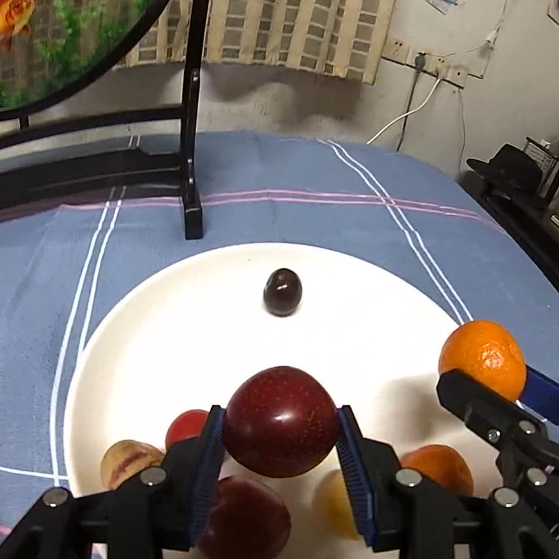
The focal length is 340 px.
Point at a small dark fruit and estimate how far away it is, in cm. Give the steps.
Pixel: (283, 292)
Opposite edges: (275, 315), (290, 270)
Size in the image = sqrt((290 - 275)^2 + (315 - 270)^2) = 47 px
Physical size ≈ 3.3 cm
Distance = focal length * physical size / size in the image = 340 * 3.3 / 47 = 23.9 cm
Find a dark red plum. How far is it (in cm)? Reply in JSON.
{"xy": [280, 421], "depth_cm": 9.8}
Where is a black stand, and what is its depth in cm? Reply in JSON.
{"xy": [61, 160], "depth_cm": 25.7}
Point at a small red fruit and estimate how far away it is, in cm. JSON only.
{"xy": [187, 426], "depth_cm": 14.8}
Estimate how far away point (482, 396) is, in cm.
11.3
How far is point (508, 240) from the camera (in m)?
0.393
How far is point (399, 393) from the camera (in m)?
0.210
